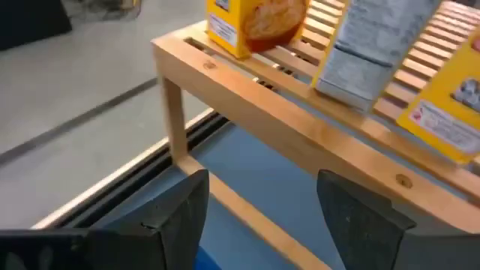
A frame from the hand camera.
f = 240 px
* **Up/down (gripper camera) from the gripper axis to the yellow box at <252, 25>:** up
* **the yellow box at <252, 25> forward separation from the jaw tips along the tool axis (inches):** 3.6
